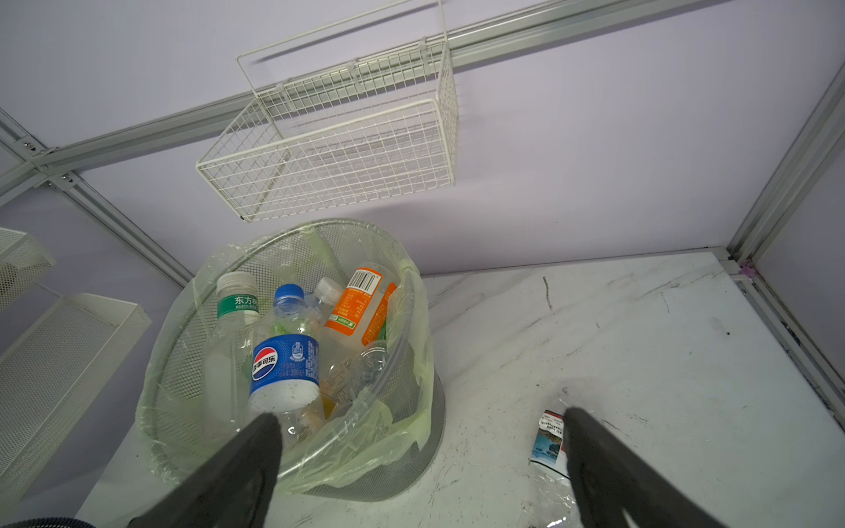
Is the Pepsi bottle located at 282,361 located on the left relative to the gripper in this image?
Yes

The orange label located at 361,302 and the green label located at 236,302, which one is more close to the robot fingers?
The orange label

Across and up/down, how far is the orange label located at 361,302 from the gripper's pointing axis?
6.3 cm to the left / 9.9 cm down

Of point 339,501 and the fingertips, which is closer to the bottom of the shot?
Point 339,501

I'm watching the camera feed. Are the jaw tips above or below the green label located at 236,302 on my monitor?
Below

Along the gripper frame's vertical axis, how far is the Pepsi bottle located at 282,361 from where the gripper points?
9.7 cm down

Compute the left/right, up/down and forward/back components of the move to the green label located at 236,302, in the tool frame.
19.9 cm to the left / 9.7 cm down / 20.4 cm forward

